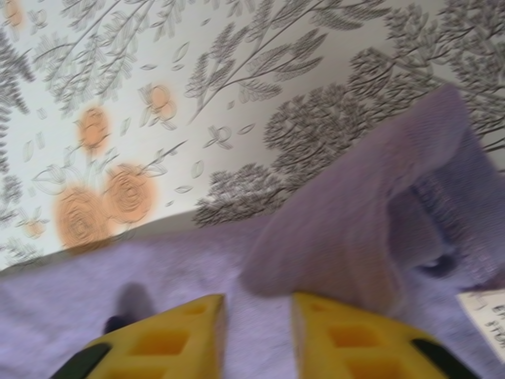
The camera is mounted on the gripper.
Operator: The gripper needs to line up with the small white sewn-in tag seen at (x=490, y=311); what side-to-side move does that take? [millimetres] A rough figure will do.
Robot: right: 75 mm
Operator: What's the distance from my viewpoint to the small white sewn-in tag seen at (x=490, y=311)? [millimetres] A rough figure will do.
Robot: 98 mm
